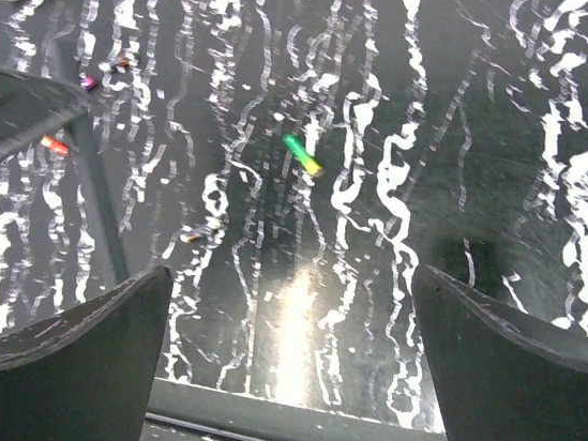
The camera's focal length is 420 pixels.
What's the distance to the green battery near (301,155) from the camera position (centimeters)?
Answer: 37.1 cm
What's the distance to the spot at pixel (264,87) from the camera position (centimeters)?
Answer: 40.4 cm
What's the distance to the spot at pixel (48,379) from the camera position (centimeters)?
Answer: 7.5 cm
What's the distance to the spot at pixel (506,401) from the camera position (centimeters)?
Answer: 8.4 cm
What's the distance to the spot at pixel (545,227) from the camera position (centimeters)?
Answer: 30.5 cm
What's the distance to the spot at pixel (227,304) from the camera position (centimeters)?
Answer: 39.0 cm
